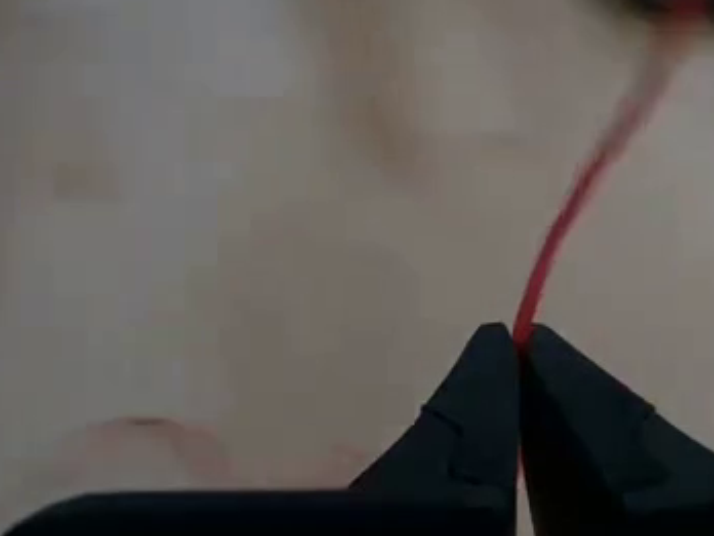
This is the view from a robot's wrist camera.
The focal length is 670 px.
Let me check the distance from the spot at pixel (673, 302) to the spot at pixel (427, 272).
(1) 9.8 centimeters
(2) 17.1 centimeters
1
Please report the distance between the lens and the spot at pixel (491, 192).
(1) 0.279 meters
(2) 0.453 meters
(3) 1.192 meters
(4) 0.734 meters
1
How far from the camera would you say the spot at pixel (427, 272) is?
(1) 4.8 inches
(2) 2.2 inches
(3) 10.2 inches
3
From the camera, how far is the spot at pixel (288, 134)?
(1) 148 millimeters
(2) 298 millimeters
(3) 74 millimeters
2
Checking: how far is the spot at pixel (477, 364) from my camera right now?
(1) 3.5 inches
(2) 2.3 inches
1
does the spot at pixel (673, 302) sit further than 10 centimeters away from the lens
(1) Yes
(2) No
1
